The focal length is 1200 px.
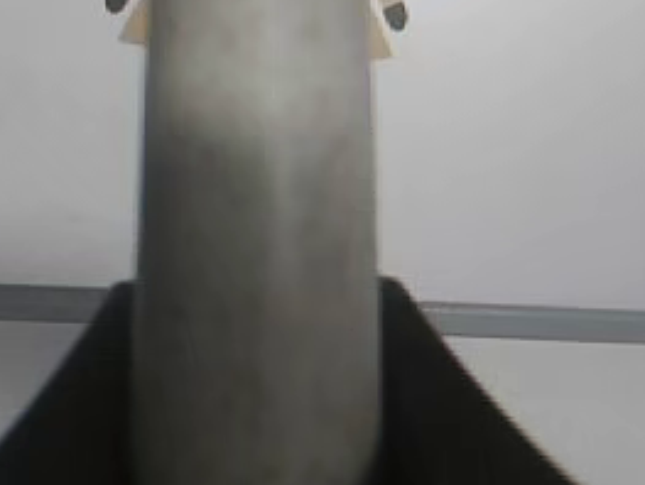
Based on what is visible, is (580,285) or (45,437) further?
(580,285)

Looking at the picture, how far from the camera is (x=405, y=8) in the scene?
271 millimetres

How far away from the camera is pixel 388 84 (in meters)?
0.273

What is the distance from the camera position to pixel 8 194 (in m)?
0.270

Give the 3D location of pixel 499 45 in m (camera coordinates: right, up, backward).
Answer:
(0.040, 0.045, -0.274)

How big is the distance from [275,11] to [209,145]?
10 millimetres

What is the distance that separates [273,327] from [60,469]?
0.018 metres

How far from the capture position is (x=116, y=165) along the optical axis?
27.1cm

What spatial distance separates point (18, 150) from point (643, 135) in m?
0.143

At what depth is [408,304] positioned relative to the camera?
0.370 feet

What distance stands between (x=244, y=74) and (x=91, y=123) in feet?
0.641

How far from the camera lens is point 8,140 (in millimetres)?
267

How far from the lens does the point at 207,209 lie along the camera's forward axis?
8.0 cm

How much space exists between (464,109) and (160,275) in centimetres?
20.1

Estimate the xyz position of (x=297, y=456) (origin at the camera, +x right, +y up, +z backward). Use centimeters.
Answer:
(-0.2, -1.4, -8.3)

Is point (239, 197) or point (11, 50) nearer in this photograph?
point (239, 197)

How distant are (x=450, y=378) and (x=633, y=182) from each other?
0.646ft

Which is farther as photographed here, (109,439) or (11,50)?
(11,50)

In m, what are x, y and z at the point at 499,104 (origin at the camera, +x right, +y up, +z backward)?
(0.041, 0.032, -0.277)

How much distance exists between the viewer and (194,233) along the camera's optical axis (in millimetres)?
80

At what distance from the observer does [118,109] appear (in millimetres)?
268
